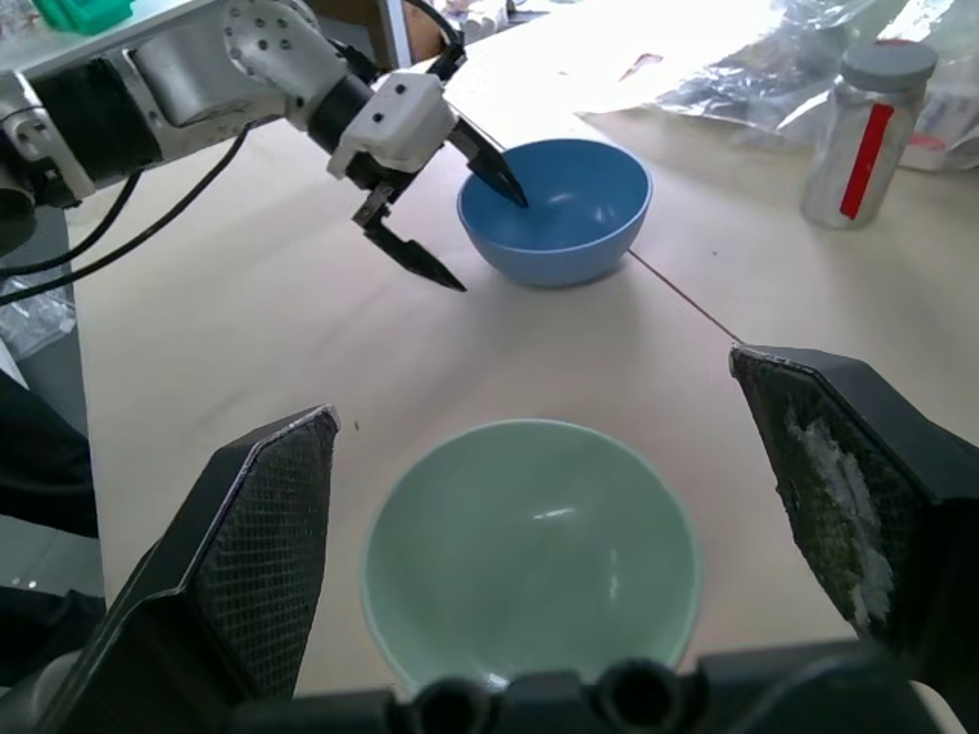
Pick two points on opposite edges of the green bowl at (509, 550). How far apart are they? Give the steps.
Real span ≈ 13.2 cm
Endpoints: (362, 561), (696, 538)
Span in the image = √((696 − 362)² + (561 − 538)²) = 335 px
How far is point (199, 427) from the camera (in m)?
0.37
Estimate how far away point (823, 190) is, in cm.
41.8
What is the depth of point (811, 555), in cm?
8.0
